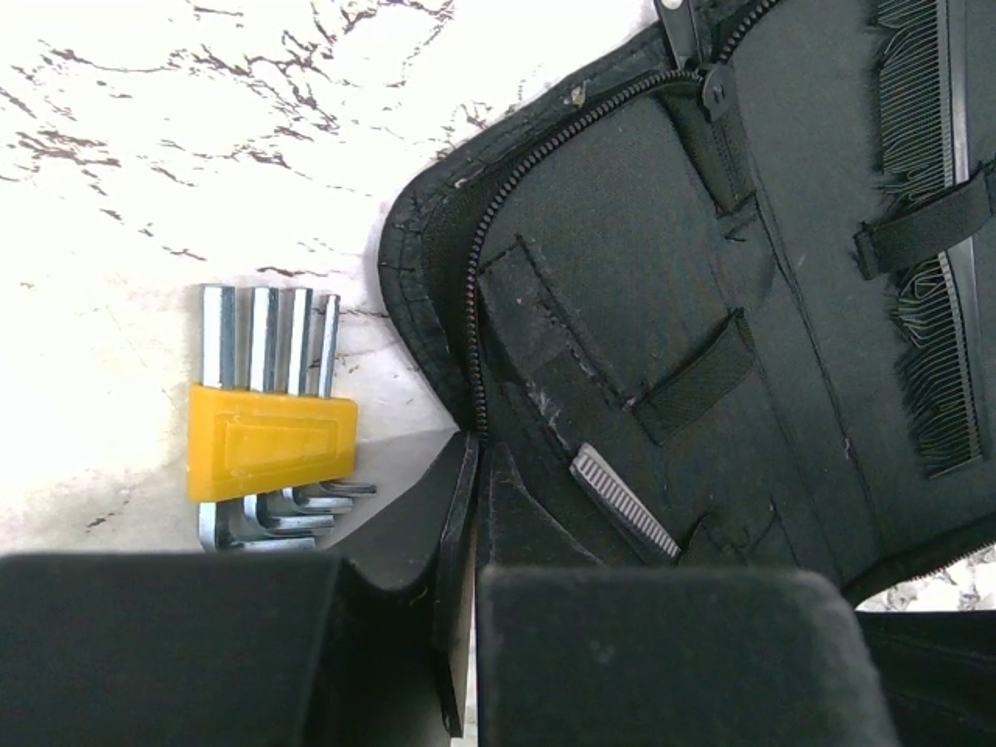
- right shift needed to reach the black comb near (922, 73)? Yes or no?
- yes
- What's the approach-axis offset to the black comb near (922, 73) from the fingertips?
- 8.4 cm
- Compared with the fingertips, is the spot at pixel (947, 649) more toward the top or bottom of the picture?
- bottom
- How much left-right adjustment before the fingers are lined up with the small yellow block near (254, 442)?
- 4.3 cm to the left
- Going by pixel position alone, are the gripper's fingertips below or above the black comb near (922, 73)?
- below
